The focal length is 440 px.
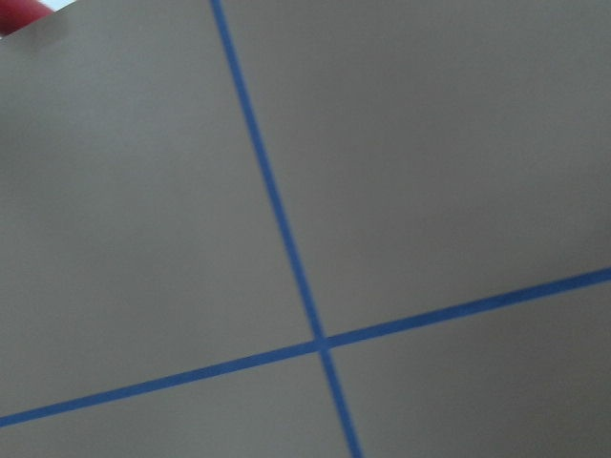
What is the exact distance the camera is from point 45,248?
0.450 m

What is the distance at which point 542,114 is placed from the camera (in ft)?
1.126

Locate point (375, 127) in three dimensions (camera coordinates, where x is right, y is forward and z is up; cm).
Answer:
(5.9, 37.3, 8.7)

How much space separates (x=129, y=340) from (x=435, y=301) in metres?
0.286

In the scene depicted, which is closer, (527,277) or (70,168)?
(527,277)

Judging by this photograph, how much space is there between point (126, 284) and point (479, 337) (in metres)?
0.321

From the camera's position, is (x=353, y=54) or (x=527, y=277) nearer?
(x=527, y=277)

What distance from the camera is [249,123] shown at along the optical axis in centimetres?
40.1

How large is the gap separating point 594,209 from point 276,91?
274 millimetres

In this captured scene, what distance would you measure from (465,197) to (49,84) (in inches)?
16.63

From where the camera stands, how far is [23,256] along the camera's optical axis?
45.7 centimetres

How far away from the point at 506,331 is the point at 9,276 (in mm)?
481

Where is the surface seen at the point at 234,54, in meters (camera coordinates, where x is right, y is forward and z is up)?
(-0.065, 0.406, 0.161)

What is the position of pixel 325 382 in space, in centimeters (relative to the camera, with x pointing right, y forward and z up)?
(1.7, 37.7, -12.9)

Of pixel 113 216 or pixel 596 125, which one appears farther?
pixel 113 216

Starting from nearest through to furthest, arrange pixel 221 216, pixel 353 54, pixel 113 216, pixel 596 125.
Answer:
pixel 596 125 < pixel 353 54 < pixel 221 216 < pixel 113 216

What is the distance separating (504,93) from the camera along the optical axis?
350 millimetres

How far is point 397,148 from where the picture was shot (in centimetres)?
36.9

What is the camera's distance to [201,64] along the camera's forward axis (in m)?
0.413

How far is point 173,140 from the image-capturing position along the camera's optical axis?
0.418 meters

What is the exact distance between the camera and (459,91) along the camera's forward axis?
0.358 metres

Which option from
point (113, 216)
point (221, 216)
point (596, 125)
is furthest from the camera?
point (113, 216)

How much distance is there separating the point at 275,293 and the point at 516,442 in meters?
0.224
